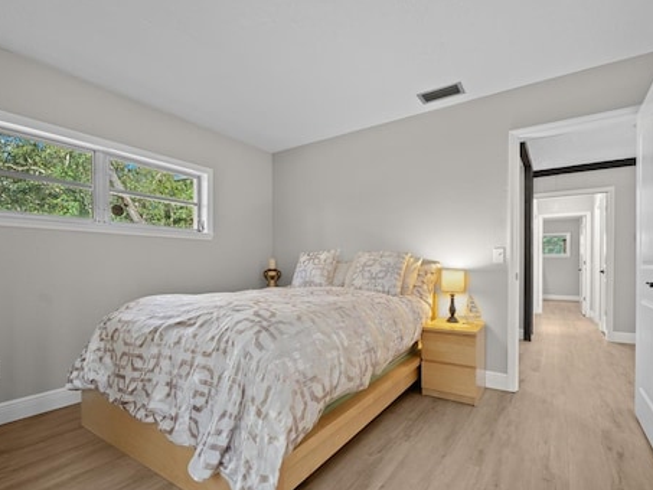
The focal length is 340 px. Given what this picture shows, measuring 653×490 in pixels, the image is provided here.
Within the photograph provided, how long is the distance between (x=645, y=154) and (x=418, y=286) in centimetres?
170

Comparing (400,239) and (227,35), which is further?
(400,239)

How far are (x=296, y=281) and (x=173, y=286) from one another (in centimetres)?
116

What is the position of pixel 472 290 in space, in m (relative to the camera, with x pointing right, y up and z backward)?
(1.28, -0.41, -2.88)

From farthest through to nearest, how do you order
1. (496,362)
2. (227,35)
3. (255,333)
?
(496,362), (227,35), (255,333)

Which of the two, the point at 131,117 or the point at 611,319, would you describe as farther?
the point at 611,319

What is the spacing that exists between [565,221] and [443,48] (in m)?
8.87

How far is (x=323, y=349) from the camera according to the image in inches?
59.8

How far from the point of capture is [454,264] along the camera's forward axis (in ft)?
9.84

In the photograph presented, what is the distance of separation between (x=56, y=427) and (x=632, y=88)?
4.51 m

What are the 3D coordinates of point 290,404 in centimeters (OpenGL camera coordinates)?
(-13, -61, -124)

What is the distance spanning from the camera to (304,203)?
4111mm

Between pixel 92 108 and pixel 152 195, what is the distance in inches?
30.8

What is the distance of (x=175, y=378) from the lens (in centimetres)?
153

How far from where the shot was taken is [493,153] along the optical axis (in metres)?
2.86

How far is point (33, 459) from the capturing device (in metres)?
1.78

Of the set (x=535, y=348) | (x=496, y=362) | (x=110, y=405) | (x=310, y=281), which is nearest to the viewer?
(x=110, y=405)

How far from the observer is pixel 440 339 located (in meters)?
2.48

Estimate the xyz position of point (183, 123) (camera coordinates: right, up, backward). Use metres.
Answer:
(-1.40, 1.18, -3.45)

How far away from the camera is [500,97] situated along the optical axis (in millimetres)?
2863

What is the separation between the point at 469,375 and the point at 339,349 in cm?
132

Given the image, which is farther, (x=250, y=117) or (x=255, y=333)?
(x=250, y=117)

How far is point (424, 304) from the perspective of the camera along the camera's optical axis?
2.79 metres
